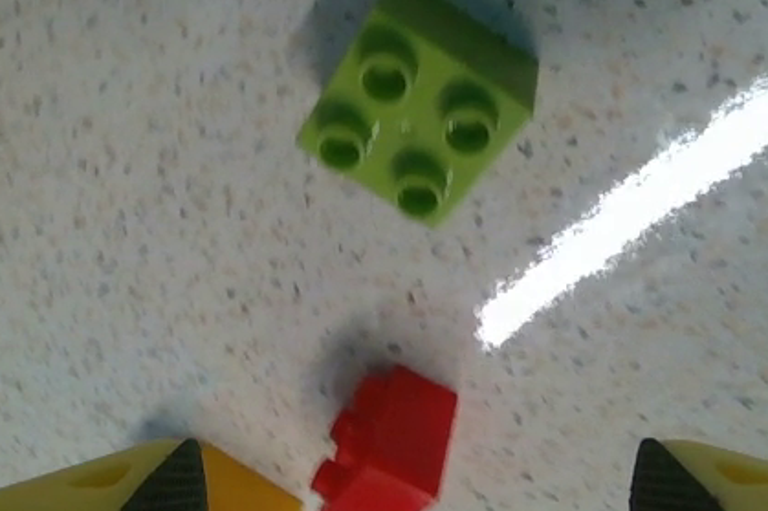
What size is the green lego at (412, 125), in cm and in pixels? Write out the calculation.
Real size ≈ 3.6 cm
Opposite edges: (372, 191), (477, 22)
Size in the image = sqrt((477 - 372)^2 + (191 - 22)^2) = 199 px
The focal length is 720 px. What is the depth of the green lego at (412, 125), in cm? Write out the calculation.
Distance = focal length * real size / size in the image = 720 * 3.6 / 199 = 13.0 cm
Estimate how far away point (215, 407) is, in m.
0.212
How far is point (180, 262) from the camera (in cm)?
18.1
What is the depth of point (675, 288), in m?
0.154
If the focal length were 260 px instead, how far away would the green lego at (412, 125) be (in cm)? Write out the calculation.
Distance = focal length * real size / size in the image = 260 * 3.6 / 199 = 4.7 cm
